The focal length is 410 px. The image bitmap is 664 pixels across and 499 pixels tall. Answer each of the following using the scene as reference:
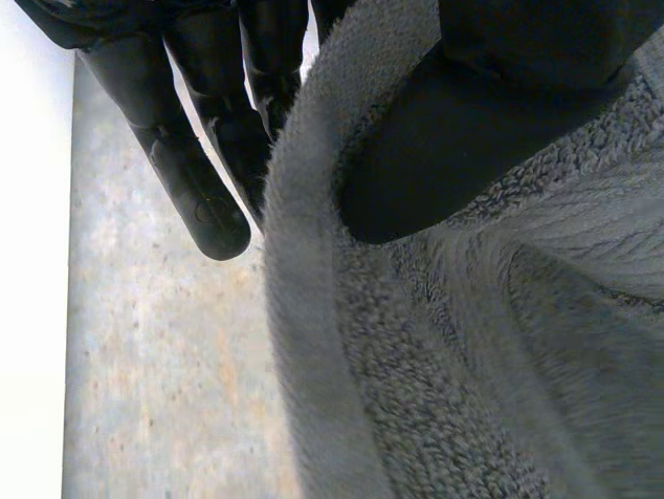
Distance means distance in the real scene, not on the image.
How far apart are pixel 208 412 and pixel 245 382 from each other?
0.060 meters

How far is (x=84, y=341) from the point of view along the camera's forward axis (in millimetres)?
613

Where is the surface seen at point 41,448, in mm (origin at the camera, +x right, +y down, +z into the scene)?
(-358, 245, 501)

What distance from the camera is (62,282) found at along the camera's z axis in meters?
0.667

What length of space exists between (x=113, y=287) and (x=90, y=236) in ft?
0.421

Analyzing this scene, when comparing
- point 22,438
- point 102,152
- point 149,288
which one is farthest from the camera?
point 102,152

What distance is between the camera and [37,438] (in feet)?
1.656

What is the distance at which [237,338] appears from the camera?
59.4 cm

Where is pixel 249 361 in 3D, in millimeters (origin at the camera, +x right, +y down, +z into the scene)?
(-115, 156, 573)

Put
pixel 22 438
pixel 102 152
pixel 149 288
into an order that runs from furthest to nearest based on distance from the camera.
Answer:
1. pixel 102 152
2. pixel 149 288
3. pixel 22 438

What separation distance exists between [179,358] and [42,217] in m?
0.364

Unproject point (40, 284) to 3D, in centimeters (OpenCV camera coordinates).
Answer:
(-44.9, 5.4, 62.8)

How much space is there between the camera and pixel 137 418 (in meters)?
0.543

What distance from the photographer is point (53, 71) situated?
0.910 meters

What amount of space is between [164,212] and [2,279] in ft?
0.836

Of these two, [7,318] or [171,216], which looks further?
[171,216]

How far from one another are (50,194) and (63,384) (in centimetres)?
35.6

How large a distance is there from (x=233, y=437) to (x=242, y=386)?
0.065 meters

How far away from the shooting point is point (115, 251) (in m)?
0.700

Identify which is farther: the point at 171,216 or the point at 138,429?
the point at 171,216

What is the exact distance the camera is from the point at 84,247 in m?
0.711

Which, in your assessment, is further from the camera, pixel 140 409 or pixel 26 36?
pixel 26 36

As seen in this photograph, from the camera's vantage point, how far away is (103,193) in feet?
2.547
